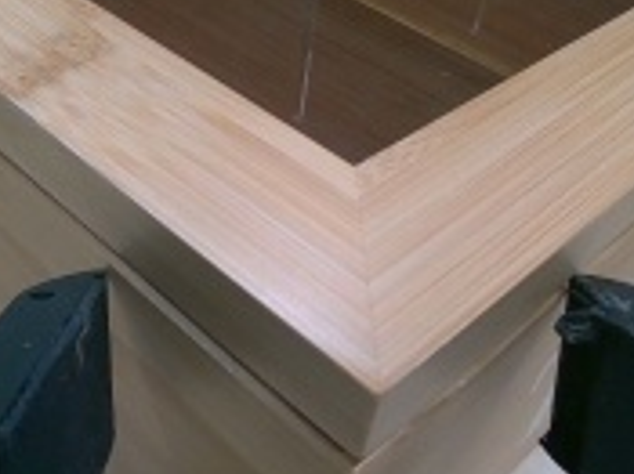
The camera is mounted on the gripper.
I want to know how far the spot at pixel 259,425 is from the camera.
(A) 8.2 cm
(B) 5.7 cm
A
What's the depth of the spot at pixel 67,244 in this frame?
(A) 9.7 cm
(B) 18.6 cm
A
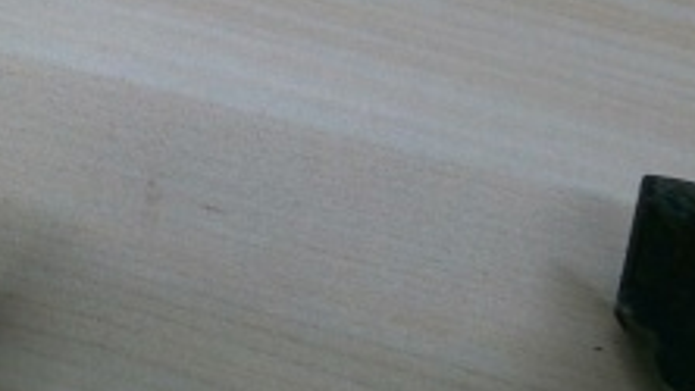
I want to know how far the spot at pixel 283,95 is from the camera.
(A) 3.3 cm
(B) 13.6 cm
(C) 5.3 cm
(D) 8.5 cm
B
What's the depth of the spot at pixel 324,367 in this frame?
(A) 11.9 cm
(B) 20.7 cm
A
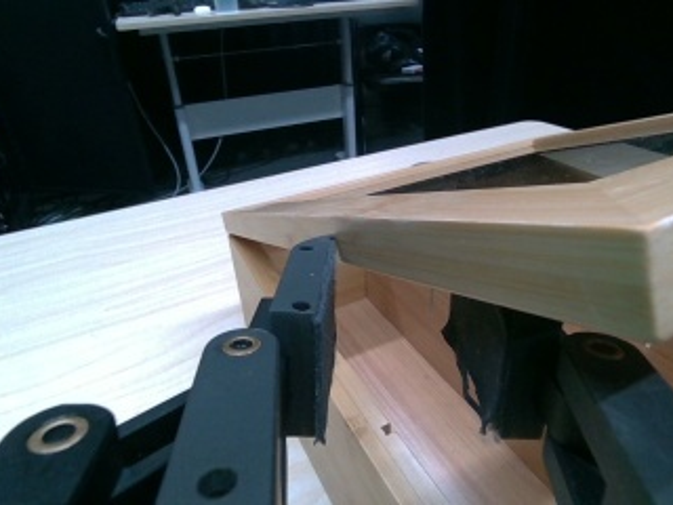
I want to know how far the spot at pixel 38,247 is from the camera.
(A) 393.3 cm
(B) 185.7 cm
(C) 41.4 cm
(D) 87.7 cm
C
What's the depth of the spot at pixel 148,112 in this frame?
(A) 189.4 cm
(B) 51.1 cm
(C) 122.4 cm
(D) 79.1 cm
A
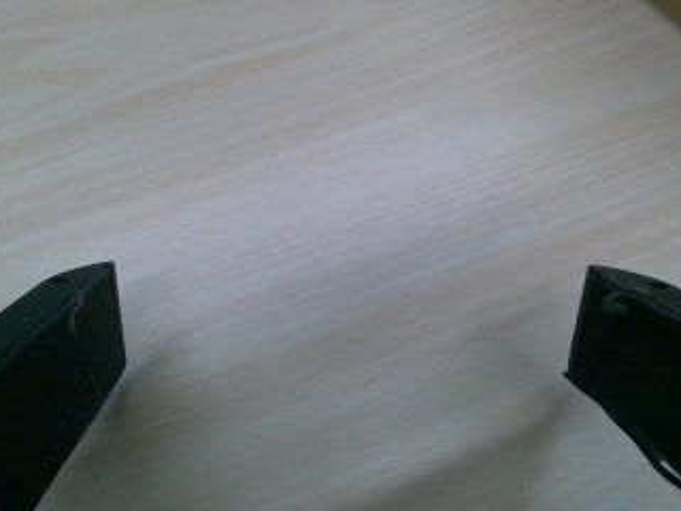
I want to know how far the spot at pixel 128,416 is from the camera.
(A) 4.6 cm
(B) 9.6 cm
B
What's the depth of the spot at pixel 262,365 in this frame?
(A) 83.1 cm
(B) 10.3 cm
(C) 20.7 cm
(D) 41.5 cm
B
